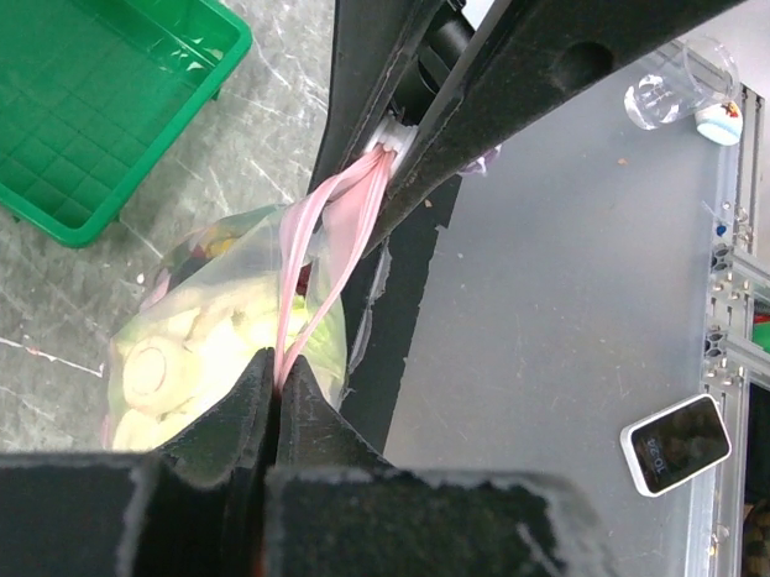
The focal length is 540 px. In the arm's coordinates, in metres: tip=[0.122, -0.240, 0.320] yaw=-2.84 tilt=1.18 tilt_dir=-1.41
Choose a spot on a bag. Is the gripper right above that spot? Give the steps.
Bag: pixel (210, 297)
Going straight down, the gripper lands at: (175, 415)
Offset right in the image ≈ -0.012 m, ignoring height (the point only appears right of the landing spot because of the viewpoint)
Offset up in the image ≈ 0.034 m
Image right, in the arm's axes = (cos(yaw), sin(yaw)) = (cos(-2.84), sin(-2.84)) = (-0.955, -0.297)
Image up, in the arm's axes = (-sin(yaw), cos(yaw)) = (0.297, -0.955)
Move = offset right × image right + offset up × image up = -0.012 × (-0.955, -0.297) + 0.034 × (0.297, -0.955) = (0.022, -0.029) m
Target = tip + move = (0.122, -0.240) + (0.022, -0.029) = (0.144, -0.269) m
Length of the move = √(0.022² + (-0.029)²) = 0.036 m
Lined up (within 0.02 m)? 0.036 ≥ 0.02, so no
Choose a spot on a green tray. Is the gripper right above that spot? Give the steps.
Green tray: pixel (43, 92)
Going straight down, the gripper lands at: (175, 415)
Offset right in the image ≈ -0.132 m
Offset up in the image ≈ 0.263 m
Image right, in the arm's axes = (cos(yaw), sin(yaw)) = (cos(-2.84), sin(-2.84)) = (-0.955, -0.297)
Image up, in the arm's axes = (-sin(yaw), cos(yaw)) = (0.297, -0.955)
Move = offset right × image right + offset up × image up = -0.132 × (-0.955, -0.297) + 0.263 × (0.297, -0.955) = (0.204, -0.212) m
Target = tip + move = (0.122, -0.240) + (0.204, -0.212) = (0.326, -0.452) m
Length of the move = √(0.204² + (-0.212)²) = 0.294 m
Lined up (within 0.02 m)? 0.294 ≥ 0.02, so no
